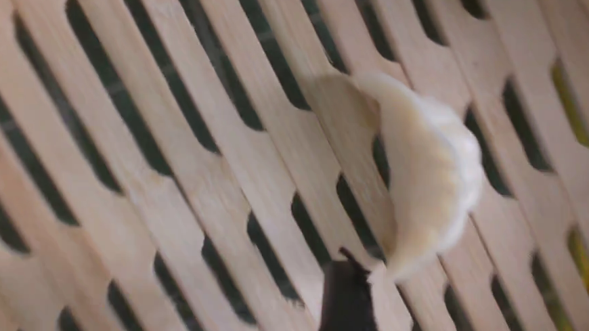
1. What's nearer the camera in this picture, the spot at (532, 277) or the spot at (80, 34)?
Should be the spot at (80, 34).
2. Measure the straight-line distance from the spot at (51, 99) to the spot at (80, 34). Roughly is fine.
About 2 cm.
3. Need depth of the spot at (202, 183) from the camera. Roughly is fine.
It's 17 cm away.
4. Find the depth of the spot at (51, 99). Roughly is fine.
16 cm from the camera.
5. What's the spatial distance between the spot at (202, 183) and the spot at (265, 107)? Roughly is fine.
Just about 3 cm.
6. How far apart, point to point, are the spot at (49, 53) and the spot at (290, 161)? Roughly is fine.
That's roughly 7 cm.
7. Give me the depth of the spot at (49, 53). Roughly is fine.
About 16 cm.
8. What's the range from the camera to the spot at (265, 107)? Roughly is fine.
It's roughly 17 cm from the lens.
